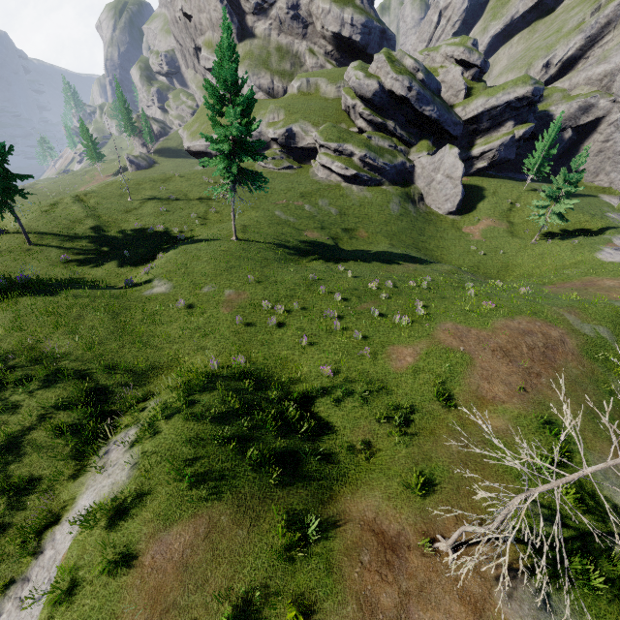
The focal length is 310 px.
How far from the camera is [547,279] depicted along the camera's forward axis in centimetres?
3097

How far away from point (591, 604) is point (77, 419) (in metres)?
18.2

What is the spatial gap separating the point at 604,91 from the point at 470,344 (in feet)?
199

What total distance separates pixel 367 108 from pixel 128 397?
4955 cm

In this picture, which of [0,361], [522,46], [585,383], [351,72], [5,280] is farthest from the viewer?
[522,46]

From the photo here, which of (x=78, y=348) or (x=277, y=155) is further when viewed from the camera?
(x=277, y=155)

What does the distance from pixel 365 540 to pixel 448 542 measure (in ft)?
7.62

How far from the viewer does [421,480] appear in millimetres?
10297

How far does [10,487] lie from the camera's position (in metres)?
10.8

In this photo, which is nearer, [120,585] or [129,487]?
[120,585]

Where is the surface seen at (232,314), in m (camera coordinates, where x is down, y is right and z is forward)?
(0.27, -4.77, 19.20)

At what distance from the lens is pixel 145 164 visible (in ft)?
222

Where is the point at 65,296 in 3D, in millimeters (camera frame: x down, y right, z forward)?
(-799, -14943, 18938)

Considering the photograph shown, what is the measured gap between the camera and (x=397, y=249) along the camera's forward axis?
35.4 m

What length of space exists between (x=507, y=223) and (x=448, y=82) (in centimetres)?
2457

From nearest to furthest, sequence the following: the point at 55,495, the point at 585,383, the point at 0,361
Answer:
the point at 55,495 < the point at 0,361 < the point at 585,383

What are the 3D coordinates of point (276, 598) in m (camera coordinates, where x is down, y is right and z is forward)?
(7.40, -0.86, 7.96)

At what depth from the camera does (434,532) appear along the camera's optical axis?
9461 millimetres

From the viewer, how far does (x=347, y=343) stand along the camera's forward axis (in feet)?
57.8

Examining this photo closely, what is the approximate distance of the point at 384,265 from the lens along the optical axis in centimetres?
3008

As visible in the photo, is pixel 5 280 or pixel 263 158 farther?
pixel 263 158

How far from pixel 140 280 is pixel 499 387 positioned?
2228 centimetres

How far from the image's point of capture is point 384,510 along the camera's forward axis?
395 inches
